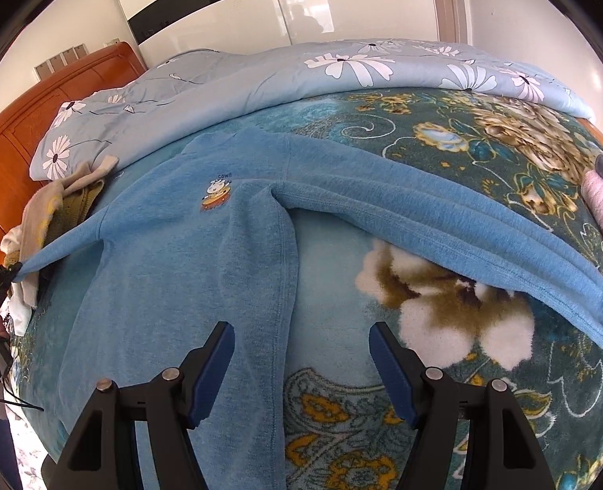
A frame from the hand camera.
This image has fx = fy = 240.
Give me the range from the camera to the small cartoon cow badge at column 216, row 195. Report lengths in cm.

24.4

The floral bedspread at column 480, row 156 is how far from the camera (cm)?

21.8

How far back from the lens is the blue sweater at column 174, row 244 (cm)?

22.5

The pale blue daisy-print quilt at column 262, row 81 or the spot at column 361, row 116, farther from camera?

pale blue daisy-print quilt at column 262, row 81

So which is further, the spot at column 280, row 373 or the spot at column 120, row 282?

spot at column 120, row 282

How far is it from the floral bedspread at column 480, row 156 over to the spot at column 120, row 282 (cm)?

44.7

